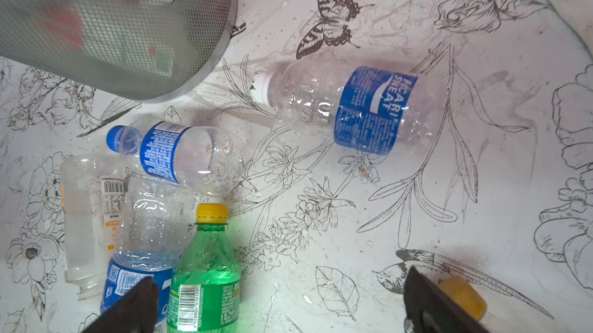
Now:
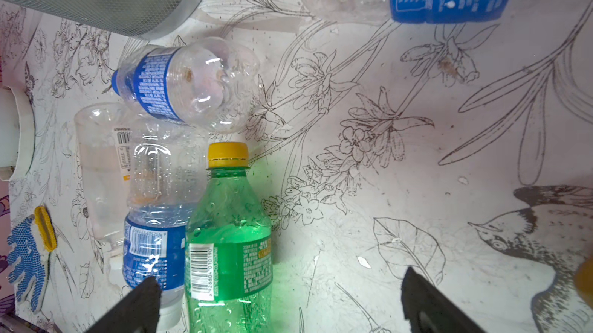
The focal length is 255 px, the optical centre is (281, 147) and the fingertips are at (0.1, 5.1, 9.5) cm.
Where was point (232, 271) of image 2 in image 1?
[213, 307]
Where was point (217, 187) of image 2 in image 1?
[204, 239]
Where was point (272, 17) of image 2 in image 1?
[254, 112]
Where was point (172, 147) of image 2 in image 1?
[167, 204]
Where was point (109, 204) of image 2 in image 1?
[89, 247]
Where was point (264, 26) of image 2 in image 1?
[248, 117]
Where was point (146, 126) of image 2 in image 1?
[144, 184]
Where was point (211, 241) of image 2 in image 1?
[199, 282]
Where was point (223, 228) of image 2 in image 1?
[209, 272]
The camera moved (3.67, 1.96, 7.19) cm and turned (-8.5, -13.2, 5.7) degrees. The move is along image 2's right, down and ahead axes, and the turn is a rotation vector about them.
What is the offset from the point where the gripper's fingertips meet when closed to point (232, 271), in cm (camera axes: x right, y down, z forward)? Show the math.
In image 1: (213, 307)
Lens distortion: small
Corrected for the turn = (213, 307) rotated by (8.5, 13.2, -5.7) degrees = (289, 258)
Parallax in x = 289 - 232 = 57 px
Pixels from centre = 289 - 281 = 8 px
Depth = (focal length * move right - pixels from centre * move ahead) / parallax = (255 * 3.67 - 8 * 7.19) / 57 = (935.85 - 57.52) / 57 = 878.33 / 57 = 15.4 cm
Right of the camera ~ -3.0 cm
Down from the camera ~ 7.0 cm
Offset = (right, down, depth) - fingertips = (-3.0, 7.0, 15.4) - (0.1, 5.1, 9.5) = (-3.1, 1.9, 5.9) cm
Between the fingers? no
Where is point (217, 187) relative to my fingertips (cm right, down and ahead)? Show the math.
In image 1: (204, 239)
Lens distortion: small
Corrected for the turn = (204, 239) rotated by (8.5, 13.2, -5.7) degrees = (274, 199)
Parallax in x = 274 - 217 = 57 px
Pixels from centre = 274 - 281 = -7 px
Depth = (focal length * move right - pixels from centre * move ahead) / parallax = (255 * 3.67 - (-7) * 7.19) / 57 = (935.85 - (-50.33)) / 57 = 986.18 / 57 = 17.3 cm
Right of the camera = (x - centre x) * depth / focal length = (217 - 281) * 17.3 / 255 = -4.3 cm
Down from the camera = (y - centre y) * depth / focal length = (187 - 147) * 17.3 / 255 = 2.7 cm
Offset = (right, down, depth) - fingertips = (-4.3, 2.7, 17.3) - (0.1, 5.1, 9.5) = (-4.4, -2.4, 7.8) cm
Between the fingers? no
